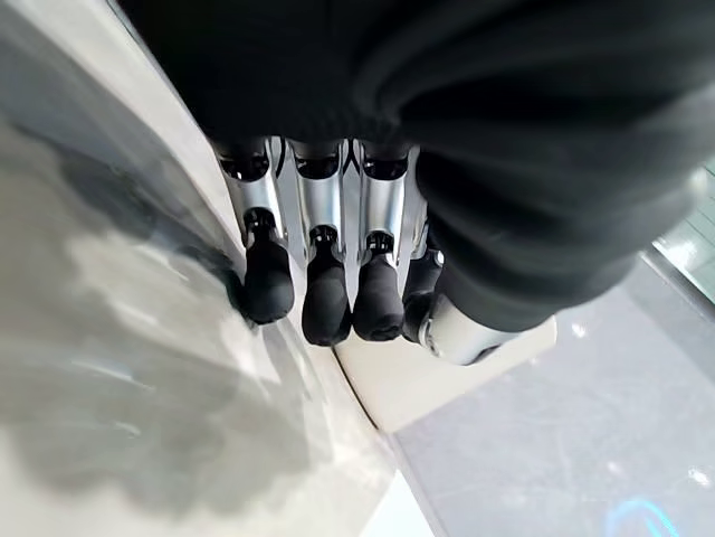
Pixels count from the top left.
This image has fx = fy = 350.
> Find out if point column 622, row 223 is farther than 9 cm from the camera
No.
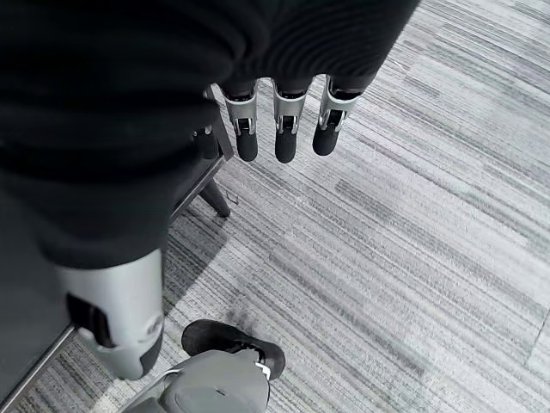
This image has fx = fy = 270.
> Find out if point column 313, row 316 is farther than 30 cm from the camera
Yes.
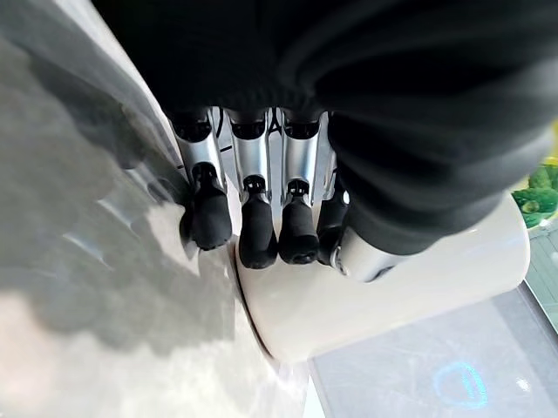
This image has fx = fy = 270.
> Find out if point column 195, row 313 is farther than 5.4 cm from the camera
Yes.
